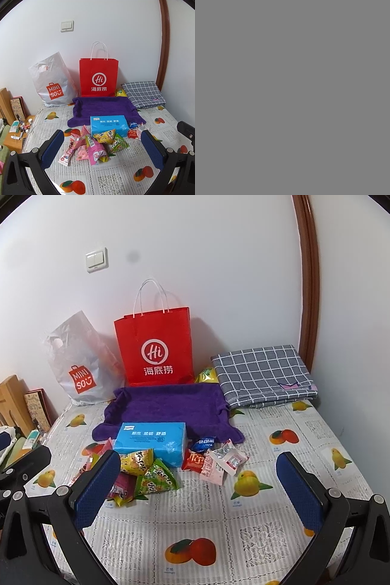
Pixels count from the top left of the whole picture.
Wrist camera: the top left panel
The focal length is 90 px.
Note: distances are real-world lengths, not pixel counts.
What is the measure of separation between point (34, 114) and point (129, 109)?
0.832 metres

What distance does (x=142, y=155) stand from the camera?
27.3 centimetres

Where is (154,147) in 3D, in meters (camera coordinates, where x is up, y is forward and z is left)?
(-0.047, 0.066, -0.054)

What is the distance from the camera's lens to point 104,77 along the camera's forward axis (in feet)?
1.775

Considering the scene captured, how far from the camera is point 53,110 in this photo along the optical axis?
0.510 m

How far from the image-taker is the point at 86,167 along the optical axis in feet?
0.799

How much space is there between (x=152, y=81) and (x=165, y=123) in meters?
0.412

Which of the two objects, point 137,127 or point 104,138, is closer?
point 104,138

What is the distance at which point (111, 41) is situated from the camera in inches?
21.92

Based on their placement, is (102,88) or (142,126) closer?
(142,126)

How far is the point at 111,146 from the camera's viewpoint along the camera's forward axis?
317mm

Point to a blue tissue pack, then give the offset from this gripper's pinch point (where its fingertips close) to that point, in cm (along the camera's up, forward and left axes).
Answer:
(109, 125), offset (-6.6, 22.4, -3.8)

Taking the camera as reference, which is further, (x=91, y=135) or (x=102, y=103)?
(x=102, y=103)

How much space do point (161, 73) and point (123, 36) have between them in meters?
0.471

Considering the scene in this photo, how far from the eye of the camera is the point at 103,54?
59.8cm

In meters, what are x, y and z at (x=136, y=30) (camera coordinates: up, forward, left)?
(0.519, 0.521, -0.282)

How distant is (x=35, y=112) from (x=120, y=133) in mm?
769

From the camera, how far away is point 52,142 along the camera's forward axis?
75 mm
